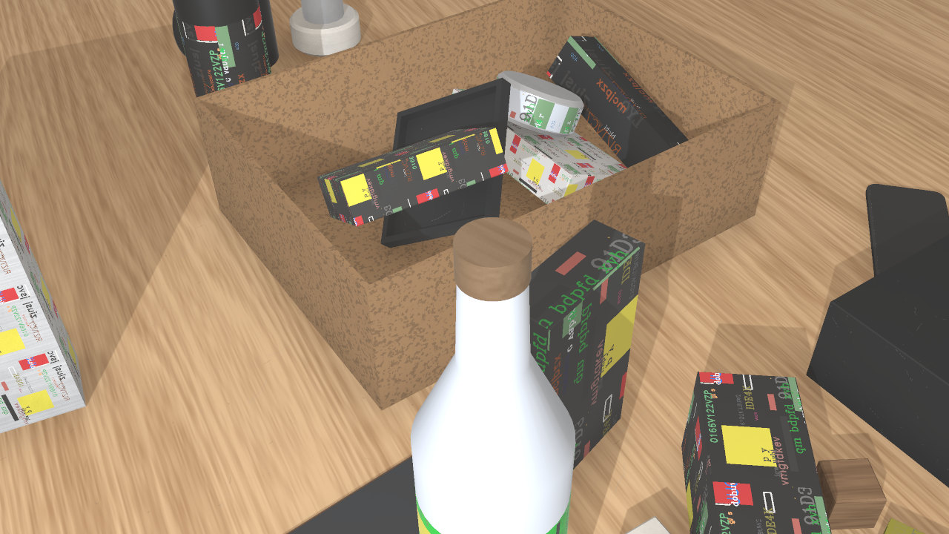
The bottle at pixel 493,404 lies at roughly 37.5cm from the camera.
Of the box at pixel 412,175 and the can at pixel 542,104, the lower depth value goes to the box.
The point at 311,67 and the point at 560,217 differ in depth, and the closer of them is the point at 560,217.
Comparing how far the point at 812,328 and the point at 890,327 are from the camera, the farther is the point at 812,328.
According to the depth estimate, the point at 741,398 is 57.2cm from the camera.
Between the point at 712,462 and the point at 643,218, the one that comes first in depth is the point at 712,462.
